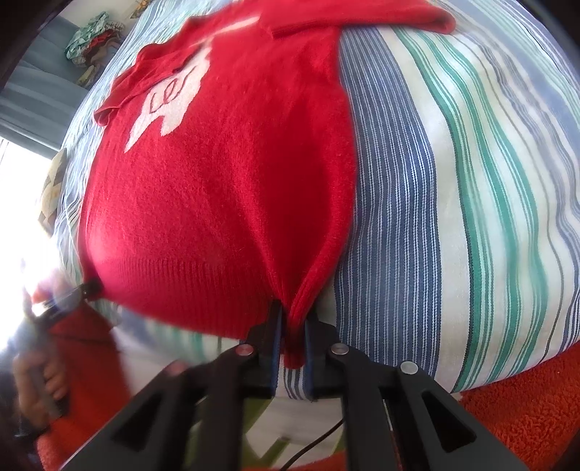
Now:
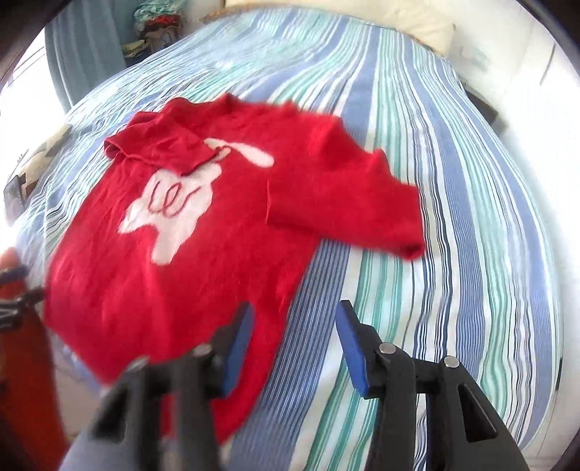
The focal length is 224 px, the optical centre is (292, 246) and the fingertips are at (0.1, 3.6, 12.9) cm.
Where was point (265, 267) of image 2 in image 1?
[289, 57]
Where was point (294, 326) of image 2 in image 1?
[358, 94]
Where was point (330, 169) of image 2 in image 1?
out of view
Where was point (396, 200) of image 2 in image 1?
out of view
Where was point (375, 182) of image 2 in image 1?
out of view
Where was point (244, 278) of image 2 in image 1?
[269, 76]
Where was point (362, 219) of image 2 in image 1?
[373, 5]
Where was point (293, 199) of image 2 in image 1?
[291, 17]
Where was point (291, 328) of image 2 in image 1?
[354, 96]
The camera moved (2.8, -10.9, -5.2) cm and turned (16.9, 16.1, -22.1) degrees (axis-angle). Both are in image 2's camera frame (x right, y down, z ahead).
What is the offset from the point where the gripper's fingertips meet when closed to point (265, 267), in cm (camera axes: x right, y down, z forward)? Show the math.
Match in image 1: (289, 57)
Lens distortion: too large to triangulate
Estimated depth ~ 20.3 cm
Right of the camera = (x - centre x) * depth / focal length = (265 - 292) * 20.3 / 224 = -2.4 cm
Down from the camera = (y - centre y) * depth / focal length = (267 - 246) * 20.3 / 224 = 1.9 cm
From the fingertips = (right, down, depth) - fingertips = (-2.4, 1.9, 20.3) - (0.1, 3.6, 12.9) = (-2.5, -1.7, 7.4) cm
Would the fingertips close on that exact spot? no
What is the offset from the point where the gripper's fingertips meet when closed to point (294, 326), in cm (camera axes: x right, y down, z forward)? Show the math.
Match in image 1: (358, 94)
Lens distortion: too large to triangulate
Estimated depth ~ 18.4 cm
Right of the camera ~ 0.2 cm
Down from the camera ~ 6.9 cm
From the fingertips = (right, down, depth) - fingertips = (0.2, 6.9, 18.4) - (0.1, 3.6, 12.9) = (0.1, 3.3, 5.5) cm
Would the fingertips close on that exact spot? no
